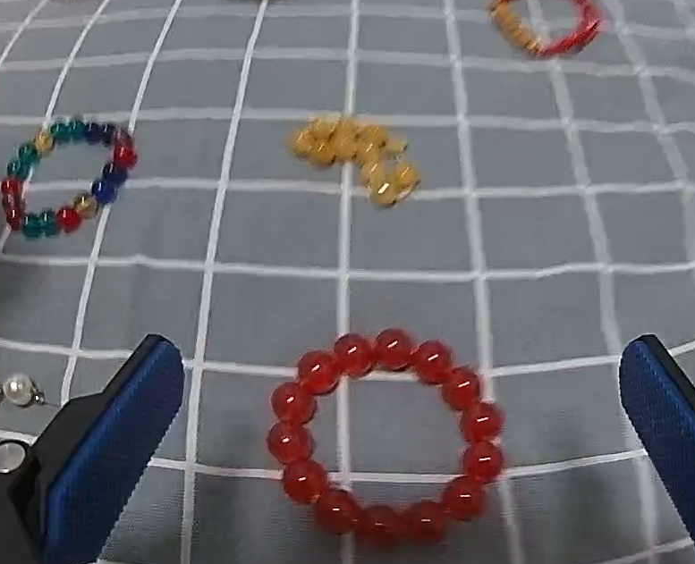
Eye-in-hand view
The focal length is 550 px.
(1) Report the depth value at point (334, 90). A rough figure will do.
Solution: 9 in
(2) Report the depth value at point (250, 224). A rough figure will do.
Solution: 8 in
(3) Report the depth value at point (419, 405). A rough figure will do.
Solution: 7 in
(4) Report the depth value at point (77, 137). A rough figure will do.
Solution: 9 in
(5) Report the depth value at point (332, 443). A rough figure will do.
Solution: 7 in
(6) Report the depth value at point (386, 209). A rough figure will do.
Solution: 8 in
